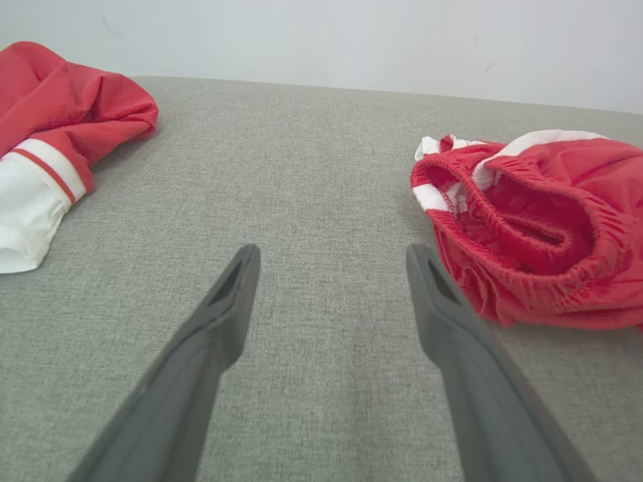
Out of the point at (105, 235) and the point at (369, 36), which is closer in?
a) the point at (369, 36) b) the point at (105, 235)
b) the point at (105, 235)

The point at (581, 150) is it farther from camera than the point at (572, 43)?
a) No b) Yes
a) No

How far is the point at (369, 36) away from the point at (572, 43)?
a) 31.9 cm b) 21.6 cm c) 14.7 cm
a) 31.9 cm

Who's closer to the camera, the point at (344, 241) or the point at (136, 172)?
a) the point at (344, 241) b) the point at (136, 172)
a) the point at (344, 241)

